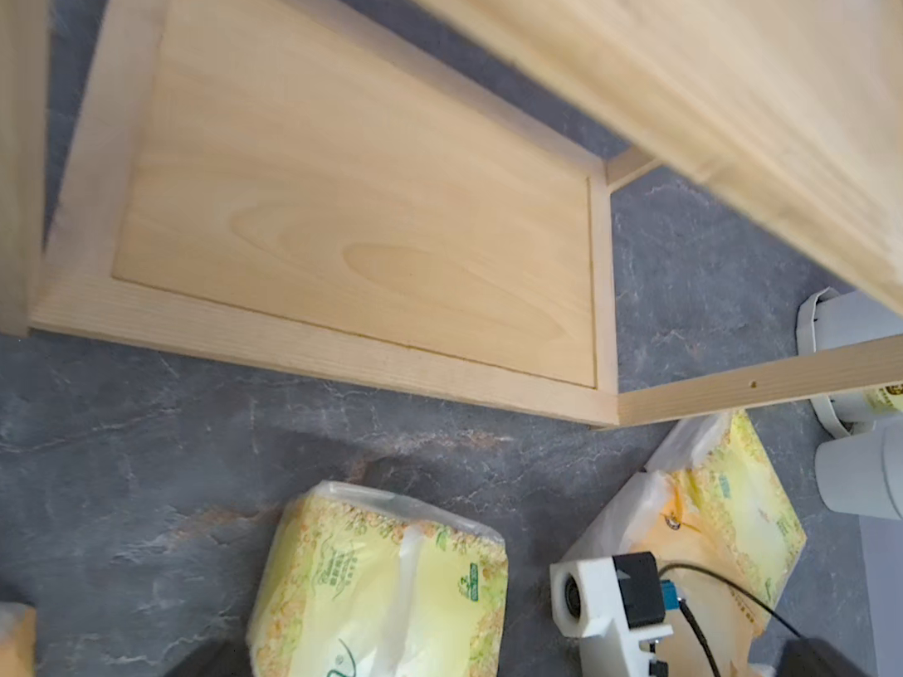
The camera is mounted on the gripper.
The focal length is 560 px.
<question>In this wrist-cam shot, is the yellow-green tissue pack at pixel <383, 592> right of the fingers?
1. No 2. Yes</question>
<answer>1</answer>
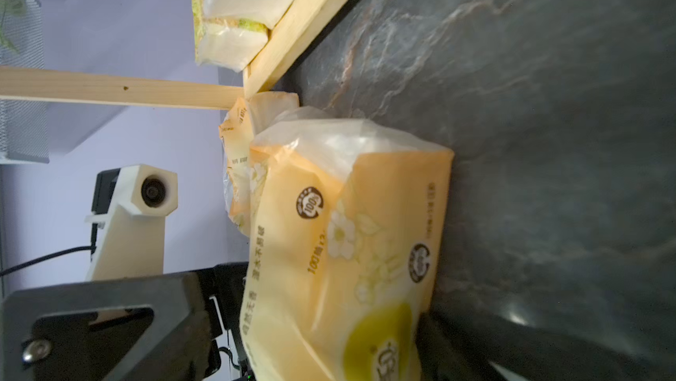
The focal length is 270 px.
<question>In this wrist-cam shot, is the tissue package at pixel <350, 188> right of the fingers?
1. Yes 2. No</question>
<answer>1</answer>
